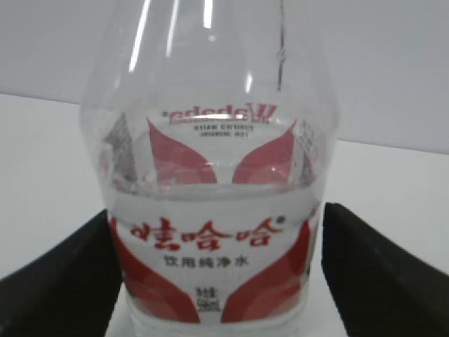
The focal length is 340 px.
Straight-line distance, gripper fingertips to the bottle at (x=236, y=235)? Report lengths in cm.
4.4 cm
